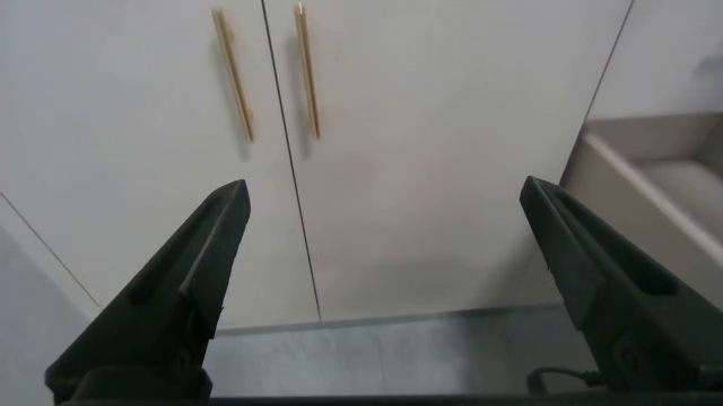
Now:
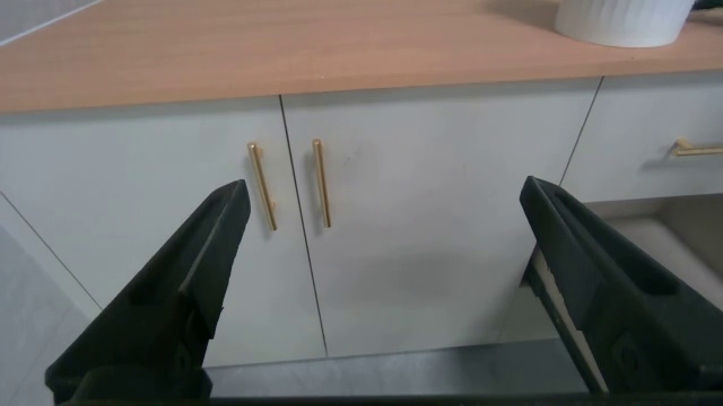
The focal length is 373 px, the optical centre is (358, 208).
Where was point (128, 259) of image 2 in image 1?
[80, 185]
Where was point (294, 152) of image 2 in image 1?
[273, 34]
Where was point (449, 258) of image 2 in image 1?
[460, 193]
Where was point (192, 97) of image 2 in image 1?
out of view
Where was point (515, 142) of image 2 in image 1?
[544, 28]
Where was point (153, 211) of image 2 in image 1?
[103, 116]
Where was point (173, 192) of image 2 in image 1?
[126, 88]
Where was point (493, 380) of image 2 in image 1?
[506, 350]
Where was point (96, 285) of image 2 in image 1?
[46, 221]
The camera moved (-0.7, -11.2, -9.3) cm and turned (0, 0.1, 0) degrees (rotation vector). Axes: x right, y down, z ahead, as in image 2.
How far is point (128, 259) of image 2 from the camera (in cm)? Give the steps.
Match in image 1: (80, 185)
Lens distortion: small
Corrected for the turn = (80, 185) rotated by (0, -0.1, 0) degrees = (79, 185)
Parallax in y = 185 - 259 = -74 px
Pixels from centre = 185 - 208 = -23 px
Depth = (focal length · move down - pixels from centre · move ahead) / parallax = (373 · (-11.2) - (-23) · (-9.3)) / (-74) = (-4177.6 - 213.9) / (-74) = -4391.5 / (-74) = 59.3 cm
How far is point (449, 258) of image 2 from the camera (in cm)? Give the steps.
Match in image 1: (460, 193)
Lens distortion: small
Corrected for the turn = (460, 193) rotated by (0, -0.1, 0) degrees = (459, 193)
Parallax in y = 193 - 258 = -65 px
Pixels from centre = 193 - 208 = -15 px
Depth = (focal length · move down - pixels from centre · move ahead) / parallax = (373 · (-11.2) - (-15) · (-9.3)) / (-65) = (-4177.6 - 139.5) / (-65) = -4317.1 / (-65) = 66.4 cm
